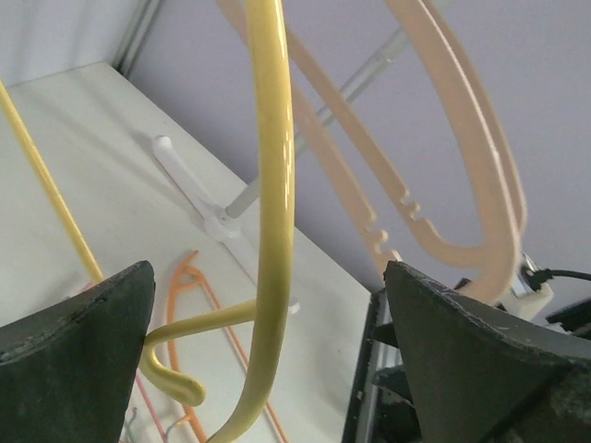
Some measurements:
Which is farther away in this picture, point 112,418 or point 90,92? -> Point 90,92
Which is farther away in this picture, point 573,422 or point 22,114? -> Point 22,114
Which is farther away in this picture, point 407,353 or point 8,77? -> Point 8,77
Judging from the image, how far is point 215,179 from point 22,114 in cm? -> 31.6 centimetres
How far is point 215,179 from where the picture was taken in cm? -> 73.3 centimetres
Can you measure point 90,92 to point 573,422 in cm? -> 75.4 centimetres
